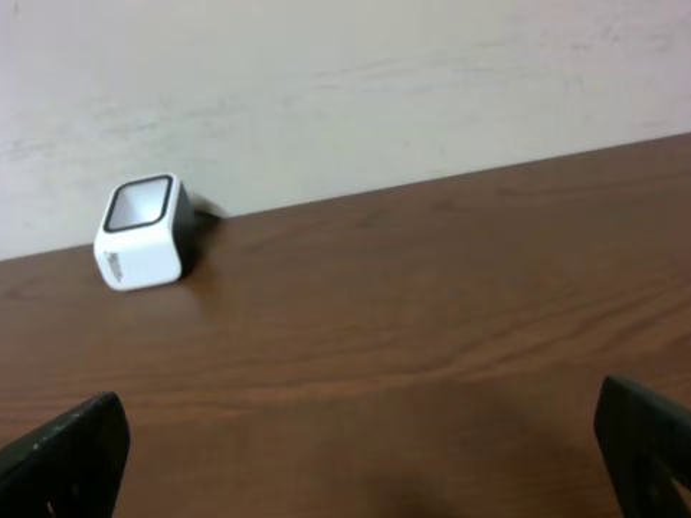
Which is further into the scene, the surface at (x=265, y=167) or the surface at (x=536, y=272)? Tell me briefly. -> The farther one is the surface at (x=265, y=167).
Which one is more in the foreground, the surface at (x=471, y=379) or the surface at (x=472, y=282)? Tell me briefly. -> Closer: the surface at (x=471, y=379)
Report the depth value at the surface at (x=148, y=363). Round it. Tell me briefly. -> 39 cm from the camera.
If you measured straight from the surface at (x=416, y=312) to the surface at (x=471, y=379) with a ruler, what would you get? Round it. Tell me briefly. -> About 8 cm apart.
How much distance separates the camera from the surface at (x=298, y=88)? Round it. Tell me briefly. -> 55 cm from the camera.
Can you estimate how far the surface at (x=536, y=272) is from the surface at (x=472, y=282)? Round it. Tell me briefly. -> My estimate is 5 cm.
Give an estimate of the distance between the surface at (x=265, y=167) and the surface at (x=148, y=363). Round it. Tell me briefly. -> Close to 29 cm.
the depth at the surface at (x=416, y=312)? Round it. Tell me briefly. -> Looks like 38 cm.
